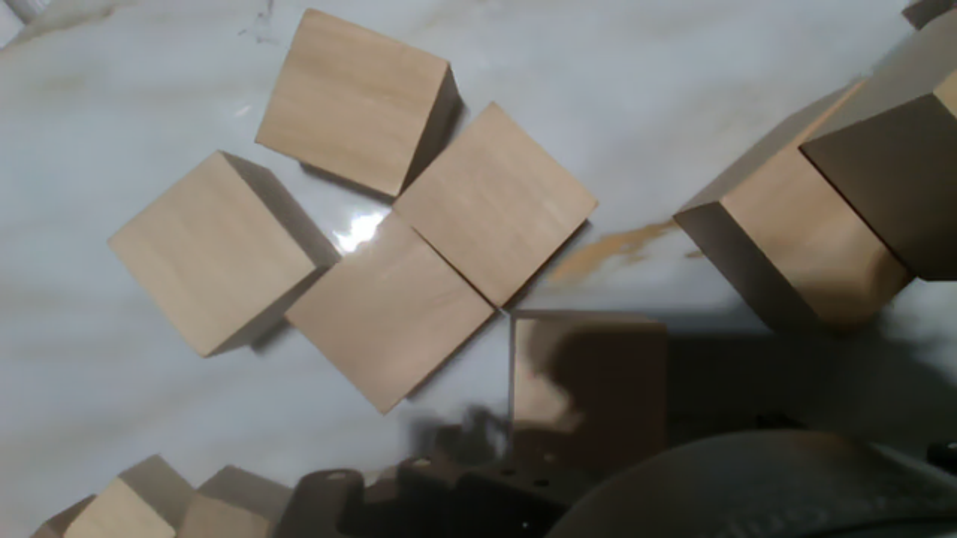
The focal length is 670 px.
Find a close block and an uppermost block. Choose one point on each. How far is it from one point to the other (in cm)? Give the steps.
Close block: at (225, 248), depth ≈ 22.0 cm
Uppermost block: at (364, 109), depth ≈ 22.2 cm
Difference across the image ≈ 6.4 cm
Depth difference = 22.2 - 22.0 = 0.2 cm
Straight-line distance = sqrt(difference across the image^2 + depth difference^2) = sqrt(6.4^2 + 0.2^2) = 6.4 cm
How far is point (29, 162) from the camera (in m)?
0.268
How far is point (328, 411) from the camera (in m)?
0.268
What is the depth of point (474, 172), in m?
0.222
